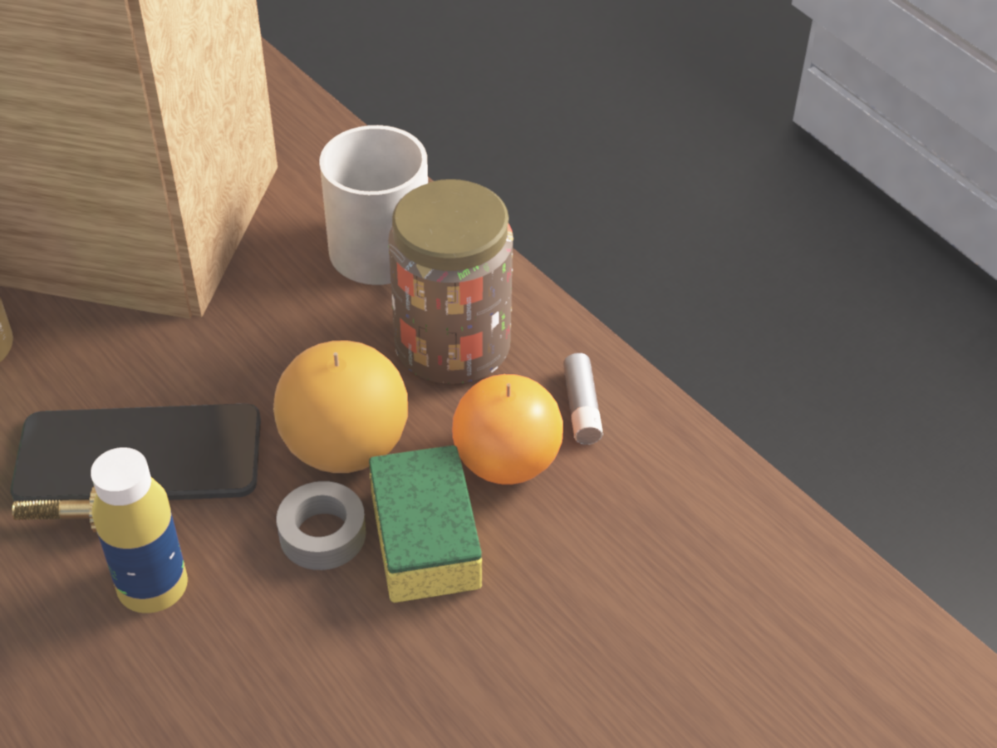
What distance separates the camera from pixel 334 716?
2.751 ft

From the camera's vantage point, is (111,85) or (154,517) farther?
(111,85)

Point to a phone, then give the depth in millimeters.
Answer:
[163, 435], 964 millimeters

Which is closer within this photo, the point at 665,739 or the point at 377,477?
the point at 665,739

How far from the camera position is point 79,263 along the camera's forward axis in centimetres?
102.8

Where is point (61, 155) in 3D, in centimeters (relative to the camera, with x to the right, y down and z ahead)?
(-28.0, -14.0, 95.4)

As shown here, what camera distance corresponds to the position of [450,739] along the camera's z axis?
83.0cm

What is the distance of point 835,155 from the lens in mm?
2169

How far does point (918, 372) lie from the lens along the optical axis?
1885mm

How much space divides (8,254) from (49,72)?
0.180 m

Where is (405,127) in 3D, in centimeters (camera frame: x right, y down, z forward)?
(-13.7, -36.4, 220.2)

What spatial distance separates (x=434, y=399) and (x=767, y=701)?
11.77 inches

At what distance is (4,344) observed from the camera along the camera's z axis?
3.301 ft

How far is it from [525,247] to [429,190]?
1081mm

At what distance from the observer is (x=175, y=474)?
0.942 m

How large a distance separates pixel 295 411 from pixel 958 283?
4.335 ft

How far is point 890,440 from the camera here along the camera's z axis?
5.939ft

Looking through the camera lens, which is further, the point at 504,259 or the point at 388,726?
the point at 504,259
